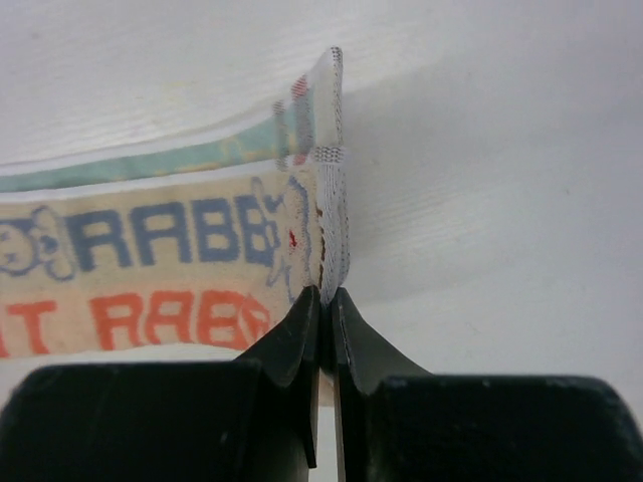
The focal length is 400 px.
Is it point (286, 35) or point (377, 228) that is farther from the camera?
point (377, 228)

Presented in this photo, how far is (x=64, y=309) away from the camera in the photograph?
0.270m

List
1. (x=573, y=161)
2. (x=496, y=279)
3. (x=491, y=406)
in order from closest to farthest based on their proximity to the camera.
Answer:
(x=491, y=406) → (x=573, y=161) → (x=496, y=279)

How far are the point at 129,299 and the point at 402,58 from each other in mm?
232

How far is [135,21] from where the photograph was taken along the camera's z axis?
0.220 metres

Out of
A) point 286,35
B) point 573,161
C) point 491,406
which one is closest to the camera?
point 491,406

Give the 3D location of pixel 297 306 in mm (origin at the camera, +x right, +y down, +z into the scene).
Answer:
(-9, 18, 118)

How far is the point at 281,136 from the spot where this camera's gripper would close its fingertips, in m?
0.119

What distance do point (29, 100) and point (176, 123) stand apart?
88mm

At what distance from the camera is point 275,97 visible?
0.231 m

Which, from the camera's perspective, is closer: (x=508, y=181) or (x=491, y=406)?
(x=491, y=406)

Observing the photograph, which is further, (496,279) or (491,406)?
(496,279)

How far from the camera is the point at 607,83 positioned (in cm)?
22.9

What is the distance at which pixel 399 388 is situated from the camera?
0.108ft

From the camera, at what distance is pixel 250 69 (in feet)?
0.746

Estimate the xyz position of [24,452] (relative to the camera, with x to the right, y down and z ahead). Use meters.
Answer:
(-0.023, 0.015, 0.029)

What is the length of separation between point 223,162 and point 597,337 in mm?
286

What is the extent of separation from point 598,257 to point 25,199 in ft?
1.230

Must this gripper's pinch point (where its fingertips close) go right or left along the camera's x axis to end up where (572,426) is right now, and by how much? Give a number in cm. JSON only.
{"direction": "right", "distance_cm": 2.0}

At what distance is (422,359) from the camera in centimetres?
28.9

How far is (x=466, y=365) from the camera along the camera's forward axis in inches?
11.42

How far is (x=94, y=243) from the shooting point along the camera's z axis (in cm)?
25.5

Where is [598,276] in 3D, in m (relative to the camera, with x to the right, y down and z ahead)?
(0.184, 0.020, 0.267)

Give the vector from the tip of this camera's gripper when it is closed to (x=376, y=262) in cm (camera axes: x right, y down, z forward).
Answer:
(3.3, -0.8, 11.5)

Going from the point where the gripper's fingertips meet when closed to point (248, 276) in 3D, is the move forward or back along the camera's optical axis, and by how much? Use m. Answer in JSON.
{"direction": "forward", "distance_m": 0.108}

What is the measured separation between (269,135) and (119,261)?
0.131 m

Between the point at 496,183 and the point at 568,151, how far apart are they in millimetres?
46
